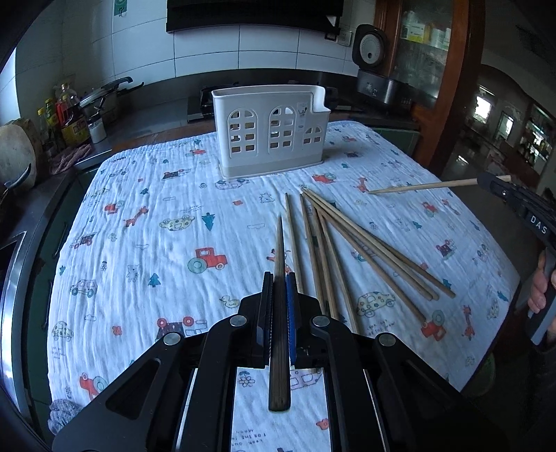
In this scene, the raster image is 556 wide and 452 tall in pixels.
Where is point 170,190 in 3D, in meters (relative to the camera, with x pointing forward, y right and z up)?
(0.321, -0.184, 0.057)

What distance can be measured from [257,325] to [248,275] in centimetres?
15.5

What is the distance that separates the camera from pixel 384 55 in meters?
0.882

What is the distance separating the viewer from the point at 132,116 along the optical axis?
0.702 meters

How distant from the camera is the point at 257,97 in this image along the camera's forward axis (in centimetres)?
26.1

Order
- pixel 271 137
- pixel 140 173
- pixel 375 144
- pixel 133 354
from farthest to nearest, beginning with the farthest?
pixel 375 144
pixel 140 173
pixel 271 137
pixel 133 354

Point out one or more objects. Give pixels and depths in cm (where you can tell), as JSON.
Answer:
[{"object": "tablecloth", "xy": [146, 250], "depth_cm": 23.3}, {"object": "loose chopsticks", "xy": [352, 242], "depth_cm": 25.4}, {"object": "doorway", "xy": [505, 126]}]

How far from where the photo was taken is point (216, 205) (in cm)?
29.7

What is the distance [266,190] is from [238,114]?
0.124 m

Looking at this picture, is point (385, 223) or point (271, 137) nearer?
point (385, 223)

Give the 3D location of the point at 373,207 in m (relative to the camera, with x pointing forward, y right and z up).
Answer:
(0.314, 0.146, 0.028)

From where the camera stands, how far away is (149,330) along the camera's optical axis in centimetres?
16.7

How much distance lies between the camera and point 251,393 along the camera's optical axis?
0.139 meters

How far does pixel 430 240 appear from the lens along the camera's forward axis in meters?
0.274

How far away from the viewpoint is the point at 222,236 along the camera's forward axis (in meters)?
0.258

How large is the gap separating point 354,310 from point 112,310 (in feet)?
0.875

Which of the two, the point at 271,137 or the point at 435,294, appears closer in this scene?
the point at 435,294

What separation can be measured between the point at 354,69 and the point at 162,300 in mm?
1519
